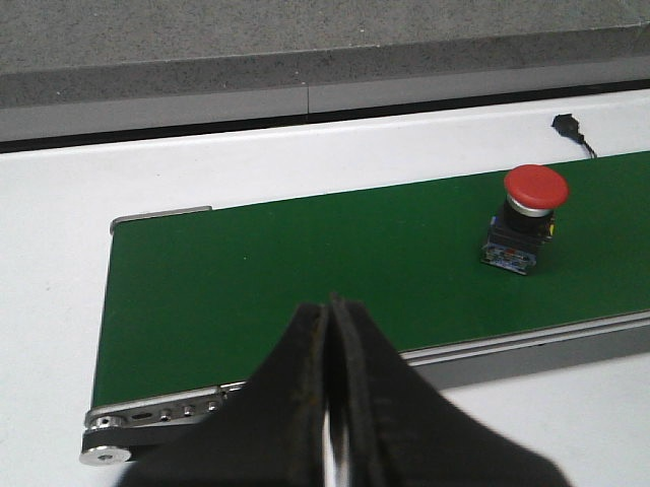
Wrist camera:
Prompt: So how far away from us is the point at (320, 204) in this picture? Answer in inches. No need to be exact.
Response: 16 inches.

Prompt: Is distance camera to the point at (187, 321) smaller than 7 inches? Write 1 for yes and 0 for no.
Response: 0

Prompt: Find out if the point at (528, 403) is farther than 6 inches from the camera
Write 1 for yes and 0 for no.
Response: 1

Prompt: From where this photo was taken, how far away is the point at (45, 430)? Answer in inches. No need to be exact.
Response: 14 inches.

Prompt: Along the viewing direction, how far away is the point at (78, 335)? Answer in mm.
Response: 405 millimeters.

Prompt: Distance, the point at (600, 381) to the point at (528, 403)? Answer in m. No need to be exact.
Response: 0.06 meters.

